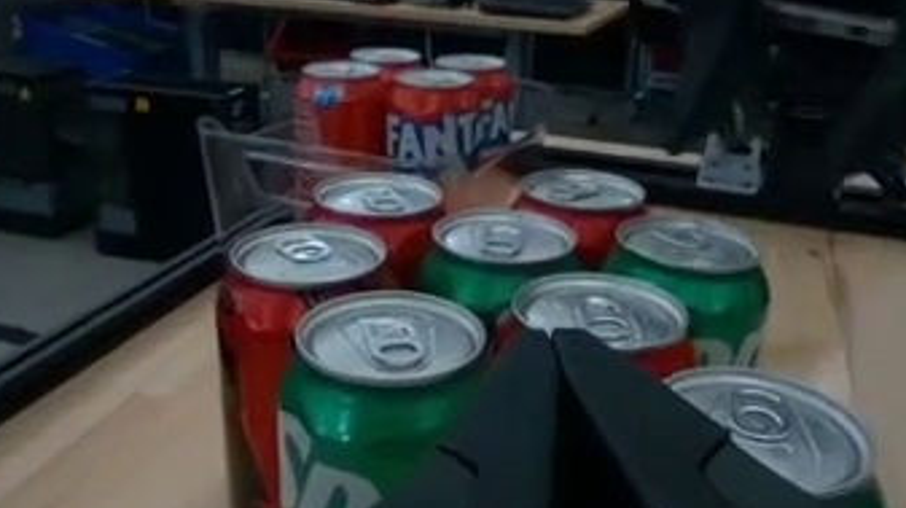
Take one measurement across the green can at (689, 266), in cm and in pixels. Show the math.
True size ≈ 6.7 cm
Opposite edges: (643, 219), (763, 342)
Size in the image = √((763 - 643)² + (342 - 219)²) = 172 px
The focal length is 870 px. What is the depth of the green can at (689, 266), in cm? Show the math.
Depth = focal length × true size / size in the image = 870 × 6.7 / 172 = 33.9 cm
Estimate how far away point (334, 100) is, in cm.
58.9
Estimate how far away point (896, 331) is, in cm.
54.3
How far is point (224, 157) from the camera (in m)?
0.537
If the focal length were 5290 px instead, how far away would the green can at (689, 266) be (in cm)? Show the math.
Depth = focal length × true size / size in the image = 5290 × 6.7 / 172 = 206.1 cm
